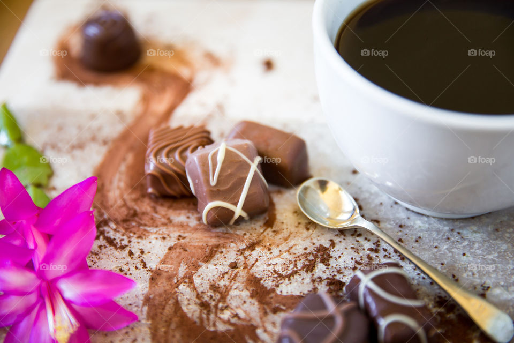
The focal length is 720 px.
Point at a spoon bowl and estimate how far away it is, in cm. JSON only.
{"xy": [327, 203], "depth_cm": 26.5}
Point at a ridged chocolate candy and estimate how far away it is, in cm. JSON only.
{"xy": [172, 158], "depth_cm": 26.9}
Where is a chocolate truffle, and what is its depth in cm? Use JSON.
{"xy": [227, 181], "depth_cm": 25.5}
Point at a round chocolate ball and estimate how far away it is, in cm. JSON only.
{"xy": [109, 43], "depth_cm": 31.5}
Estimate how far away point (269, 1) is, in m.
0.352
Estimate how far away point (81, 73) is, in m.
0.325
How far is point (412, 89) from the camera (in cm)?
22.6
